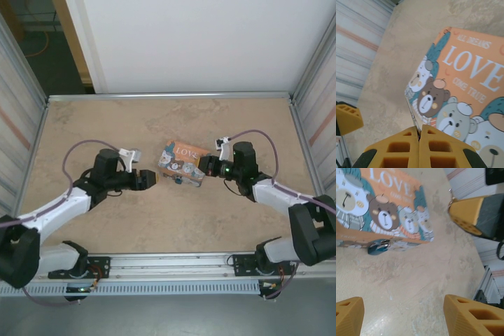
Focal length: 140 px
Q: For the tiny blue padlock at x=378, y=247, what's the left/right correction for the gripper in inches? Tell me briefly.
A: Close to 1.6 inches left.
Q: How far must the end effector move forward until its tips are level with the tiny blue padlock at x=378, y=247 in inches? Tell me briefly.
A: 5.2 inches forward.
